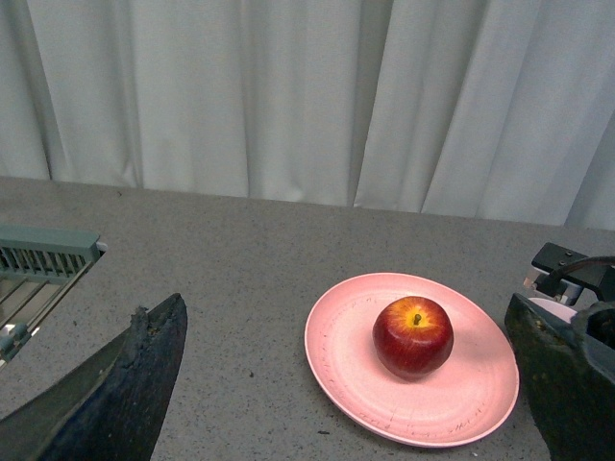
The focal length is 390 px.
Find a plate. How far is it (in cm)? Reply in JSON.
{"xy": [449, 408], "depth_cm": 38.1}
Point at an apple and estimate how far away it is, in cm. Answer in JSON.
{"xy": [413, 328], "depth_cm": 37.8}
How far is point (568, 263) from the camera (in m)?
0.35
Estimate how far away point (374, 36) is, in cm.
57.7
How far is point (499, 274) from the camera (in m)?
0.58
